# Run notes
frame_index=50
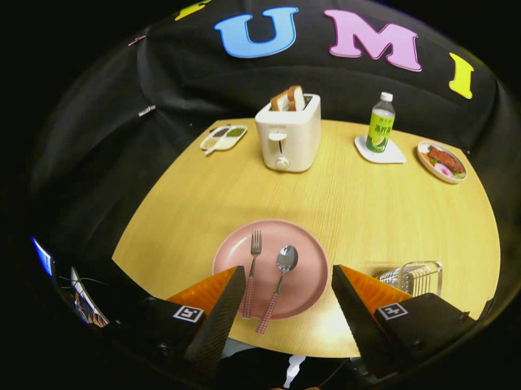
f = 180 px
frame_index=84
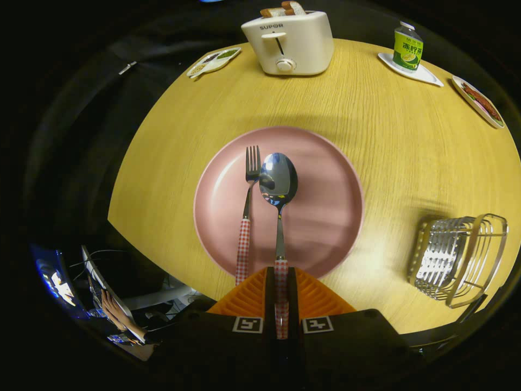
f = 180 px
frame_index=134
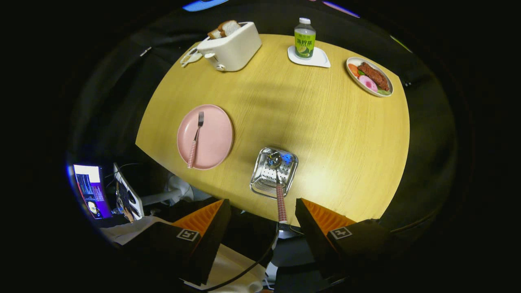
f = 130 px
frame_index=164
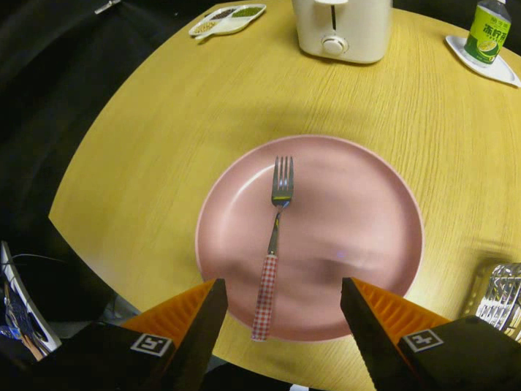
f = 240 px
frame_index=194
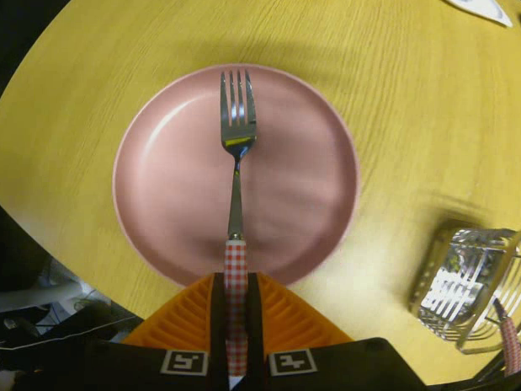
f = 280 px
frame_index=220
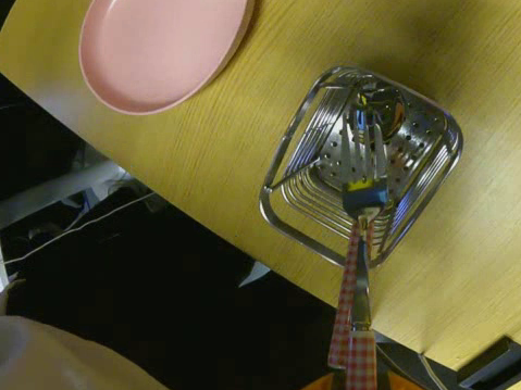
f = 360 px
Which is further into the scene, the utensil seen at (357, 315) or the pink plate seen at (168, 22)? the pink plate
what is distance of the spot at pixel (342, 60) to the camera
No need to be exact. 24 cm
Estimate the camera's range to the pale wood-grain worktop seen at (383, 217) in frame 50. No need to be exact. 30 cm
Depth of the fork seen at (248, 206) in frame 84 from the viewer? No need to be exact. 22 cm
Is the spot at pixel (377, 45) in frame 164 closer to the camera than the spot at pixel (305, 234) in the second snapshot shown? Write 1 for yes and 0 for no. 0
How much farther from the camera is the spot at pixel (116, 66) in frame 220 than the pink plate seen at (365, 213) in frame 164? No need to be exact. 12 cm
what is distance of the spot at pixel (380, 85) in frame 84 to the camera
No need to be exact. 20 cm
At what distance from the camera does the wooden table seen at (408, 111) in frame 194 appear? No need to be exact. 22 cm
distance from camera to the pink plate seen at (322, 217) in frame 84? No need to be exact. 19 cm
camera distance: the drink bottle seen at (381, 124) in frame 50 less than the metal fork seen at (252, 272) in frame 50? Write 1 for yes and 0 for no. 0
